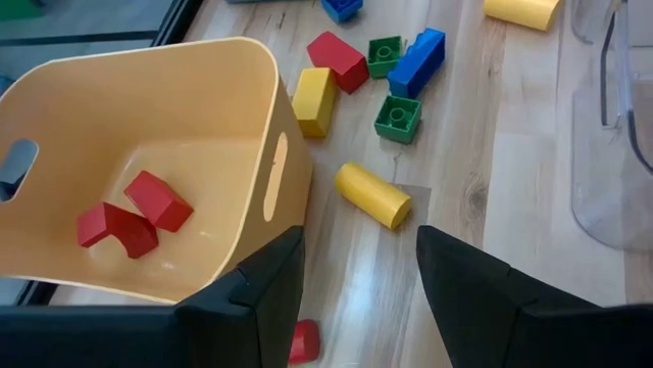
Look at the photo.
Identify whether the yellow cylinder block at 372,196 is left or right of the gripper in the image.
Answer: right
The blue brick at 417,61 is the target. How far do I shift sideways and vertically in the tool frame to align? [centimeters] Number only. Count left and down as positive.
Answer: (-6.8, -5.9)
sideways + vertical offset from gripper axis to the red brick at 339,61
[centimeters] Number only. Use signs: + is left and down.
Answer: (+0.2, -6.0)
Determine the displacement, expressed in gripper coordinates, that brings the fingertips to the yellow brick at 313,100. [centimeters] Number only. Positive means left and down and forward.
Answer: (+2.6, -2.5, +22.6)
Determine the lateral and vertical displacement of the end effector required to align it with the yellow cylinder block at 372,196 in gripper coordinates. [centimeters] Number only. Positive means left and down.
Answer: (-2.4, +4.2)
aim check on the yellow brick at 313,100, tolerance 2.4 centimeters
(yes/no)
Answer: no
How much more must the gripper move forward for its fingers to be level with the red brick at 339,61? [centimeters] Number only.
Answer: 25.0
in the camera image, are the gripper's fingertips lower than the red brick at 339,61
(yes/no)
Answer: yes
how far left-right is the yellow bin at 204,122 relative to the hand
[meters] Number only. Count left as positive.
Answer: +0.137
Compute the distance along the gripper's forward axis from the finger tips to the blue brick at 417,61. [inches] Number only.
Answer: 8.6
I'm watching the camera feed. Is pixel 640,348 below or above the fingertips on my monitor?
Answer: below
